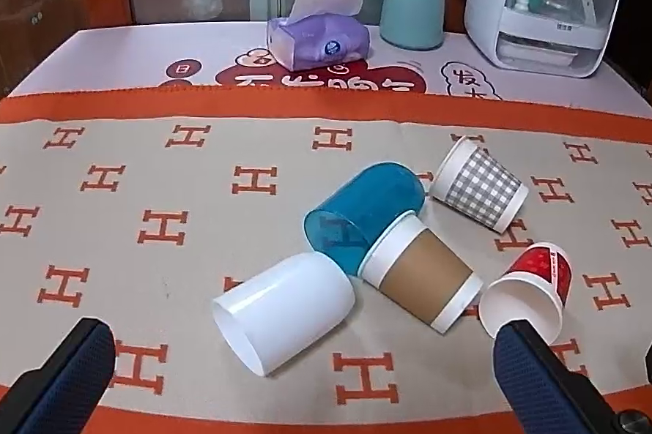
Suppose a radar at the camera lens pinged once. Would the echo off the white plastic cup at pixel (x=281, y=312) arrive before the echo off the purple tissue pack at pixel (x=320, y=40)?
yes
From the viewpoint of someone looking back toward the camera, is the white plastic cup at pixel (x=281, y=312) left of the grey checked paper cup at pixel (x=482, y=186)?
no
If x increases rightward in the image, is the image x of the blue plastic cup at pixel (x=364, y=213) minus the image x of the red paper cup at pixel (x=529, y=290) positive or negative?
negative
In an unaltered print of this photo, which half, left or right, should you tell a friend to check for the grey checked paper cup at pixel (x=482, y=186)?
right
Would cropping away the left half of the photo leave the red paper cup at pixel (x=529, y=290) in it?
yes
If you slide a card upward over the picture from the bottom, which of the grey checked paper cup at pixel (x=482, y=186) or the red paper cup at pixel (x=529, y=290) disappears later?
the grey checked paper cup
